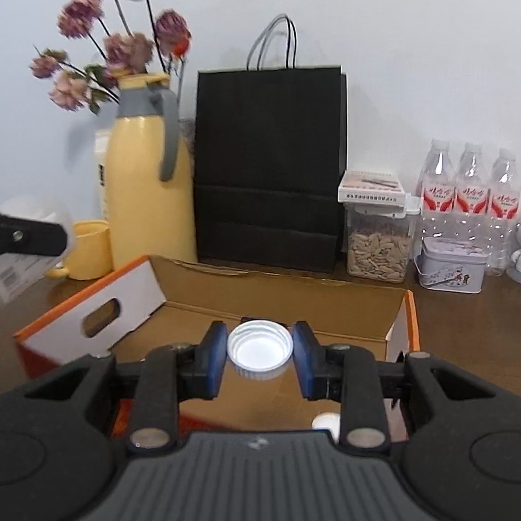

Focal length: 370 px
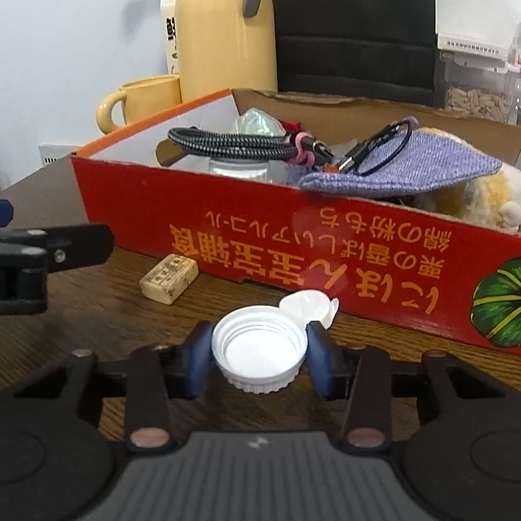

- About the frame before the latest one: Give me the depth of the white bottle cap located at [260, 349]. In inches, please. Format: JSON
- {"result_in": 4.6}
